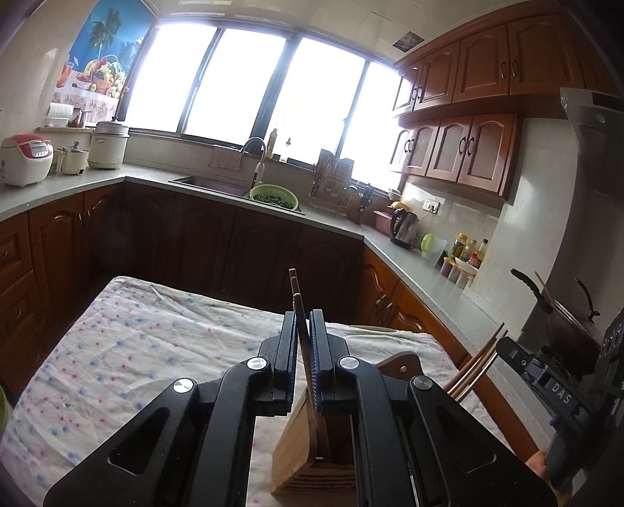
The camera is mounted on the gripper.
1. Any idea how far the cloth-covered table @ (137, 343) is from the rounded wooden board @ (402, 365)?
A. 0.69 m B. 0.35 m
B. 0.35 m
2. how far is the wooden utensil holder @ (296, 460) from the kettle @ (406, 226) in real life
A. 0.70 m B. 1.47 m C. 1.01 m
B. 1.47 m
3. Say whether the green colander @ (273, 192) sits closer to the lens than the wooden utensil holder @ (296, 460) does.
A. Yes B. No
B. No
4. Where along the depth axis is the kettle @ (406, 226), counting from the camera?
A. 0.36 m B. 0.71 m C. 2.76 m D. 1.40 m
D. 1.40 m
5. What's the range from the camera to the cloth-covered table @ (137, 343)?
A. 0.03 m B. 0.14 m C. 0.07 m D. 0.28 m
D. 0.28 m
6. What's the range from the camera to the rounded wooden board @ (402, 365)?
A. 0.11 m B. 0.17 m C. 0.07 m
B. 0.17 m
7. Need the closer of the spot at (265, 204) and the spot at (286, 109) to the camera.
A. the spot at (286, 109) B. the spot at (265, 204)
B. the spot at (265, 204)
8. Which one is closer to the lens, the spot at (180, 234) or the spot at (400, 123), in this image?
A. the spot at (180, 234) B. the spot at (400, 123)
A. the spot at (180, 234)
